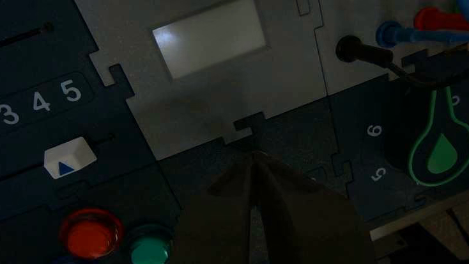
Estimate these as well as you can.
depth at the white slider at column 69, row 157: 12 cm
